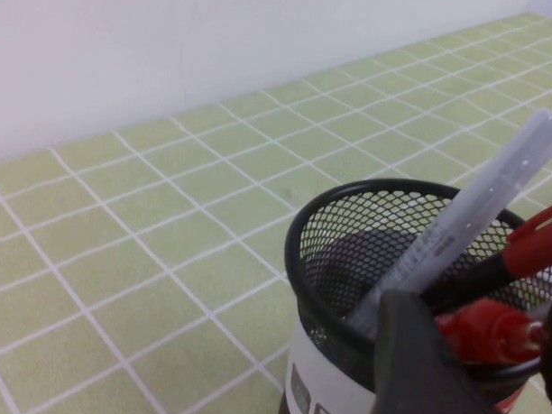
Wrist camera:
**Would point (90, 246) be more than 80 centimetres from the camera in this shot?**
no

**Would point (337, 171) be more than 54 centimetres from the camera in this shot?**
no

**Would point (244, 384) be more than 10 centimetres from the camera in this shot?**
yes

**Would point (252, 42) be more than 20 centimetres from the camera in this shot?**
yes

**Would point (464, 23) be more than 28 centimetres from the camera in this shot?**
yes

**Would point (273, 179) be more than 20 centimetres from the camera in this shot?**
yes

